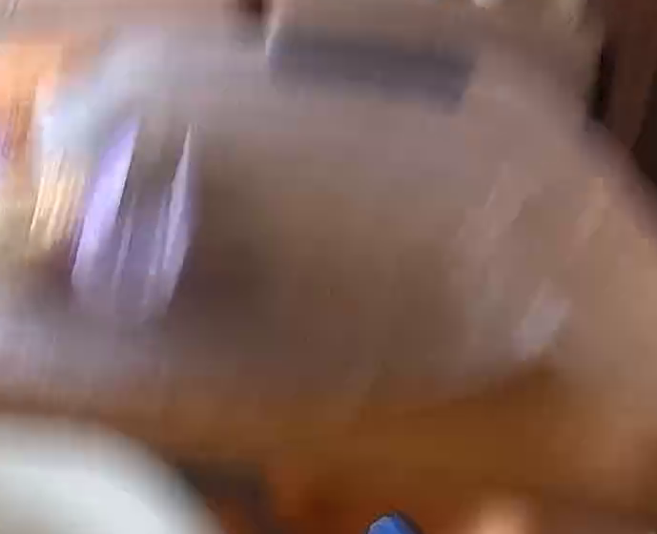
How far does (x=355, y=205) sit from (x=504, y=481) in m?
0.162

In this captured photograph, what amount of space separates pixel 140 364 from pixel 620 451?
186 mm

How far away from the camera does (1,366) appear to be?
0.603 ft

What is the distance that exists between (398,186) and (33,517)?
0.279m

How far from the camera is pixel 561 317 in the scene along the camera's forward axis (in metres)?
0.258

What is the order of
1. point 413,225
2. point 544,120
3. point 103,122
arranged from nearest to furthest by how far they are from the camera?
point 103,122 → point 413,225 → point 544,120

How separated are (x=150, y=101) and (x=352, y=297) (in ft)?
0.766

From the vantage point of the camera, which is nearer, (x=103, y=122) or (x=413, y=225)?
(x=103, y=122)

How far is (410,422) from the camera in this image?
19.7cm

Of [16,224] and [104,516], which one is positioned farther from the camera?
[104,516]

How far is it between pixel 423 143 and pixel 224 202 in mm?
156

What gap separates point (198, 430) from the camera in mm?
179

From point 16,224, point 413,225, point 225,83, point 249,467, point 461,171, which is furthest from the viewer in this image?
point 225,83

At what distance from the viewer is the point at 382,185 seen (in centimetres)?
32.5

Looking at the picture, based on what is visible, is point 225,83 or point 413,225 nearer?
point 413,225

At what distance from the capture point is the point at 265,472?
0.174 m

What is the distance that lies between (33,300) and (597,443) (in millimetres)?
230

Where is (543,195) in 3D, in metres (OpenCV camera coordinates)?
(0.137, -0.047, 0.353)

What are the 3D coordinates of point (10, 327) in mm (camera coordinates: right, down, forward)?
(-120, 21, 200)

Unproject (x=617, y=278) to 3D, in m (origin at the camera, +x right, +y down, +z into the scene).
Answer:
(0.161, 0.000, 0.295)

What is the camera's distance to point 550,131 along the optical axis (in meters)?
0.456

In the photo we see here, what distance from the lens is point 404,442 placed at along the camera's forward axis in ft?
0.622

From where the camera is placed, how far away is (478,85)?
0.520m
